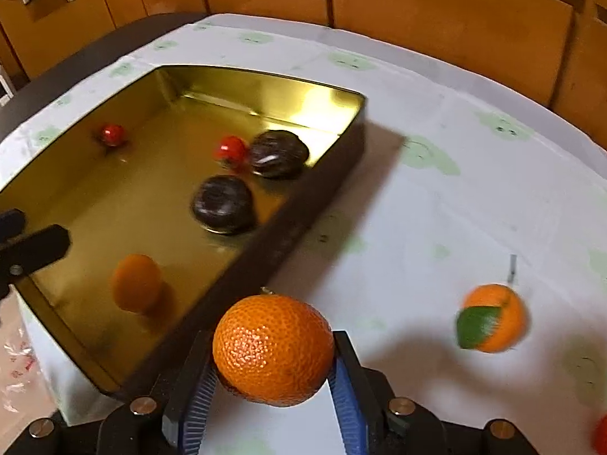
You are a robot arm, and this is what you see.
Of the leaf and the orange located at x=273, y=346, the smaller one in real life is the leaf.
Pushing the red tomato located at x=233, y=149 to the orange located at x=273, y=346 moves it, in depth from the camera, closer
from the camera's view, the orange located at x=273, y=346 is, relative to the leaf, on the left.
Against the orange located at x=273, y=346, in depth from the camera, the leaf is farther.
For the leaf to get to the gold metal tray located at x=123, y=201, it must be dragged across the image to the left.
